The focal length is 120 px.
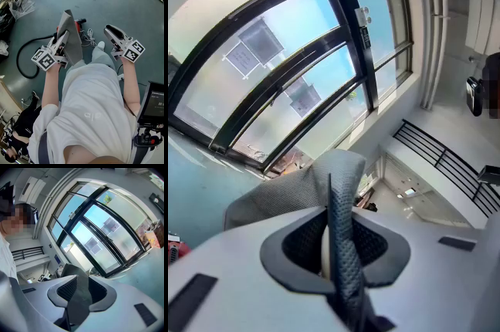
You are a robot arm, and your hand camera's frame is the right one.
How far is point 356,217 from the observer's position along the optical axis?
86 millimetres

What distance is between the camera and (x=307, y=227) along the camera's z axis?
0.078m

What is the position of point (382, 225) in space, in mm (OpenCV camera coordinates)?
(32, 39, 70)

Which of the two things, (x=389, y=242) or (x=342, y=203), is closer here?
(x=389, y=242)

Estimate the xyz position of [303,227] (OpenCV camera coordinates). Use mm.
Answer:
(-20, 42, 74)

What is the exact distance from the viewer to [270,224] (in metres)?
0.068

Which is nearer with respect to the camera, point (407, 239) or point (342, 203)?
point (407, 239)

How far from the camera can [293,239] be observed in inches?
2.62

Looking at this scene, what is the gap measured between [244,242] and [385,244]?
77 mm

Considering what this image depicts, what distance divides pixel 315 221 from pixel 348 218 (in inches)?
1.04

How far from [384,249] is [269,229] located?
6.9cm

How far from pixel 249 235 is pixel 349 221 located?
0.227ft

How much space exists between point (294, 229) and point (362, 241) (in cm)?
4.8

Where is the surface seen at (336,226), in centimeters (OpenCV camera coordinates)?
(0.2, 4.7, 8.6)

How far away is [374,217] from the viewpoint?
8.1cm

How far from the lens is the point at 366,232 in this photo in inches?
2.85

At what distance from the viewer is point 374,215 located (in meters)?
0.085

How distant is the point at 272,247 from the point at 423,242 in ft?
0.258

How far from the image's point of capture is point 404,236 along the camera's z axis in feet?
0.188

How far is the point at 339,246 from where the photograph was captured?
0.077 metres
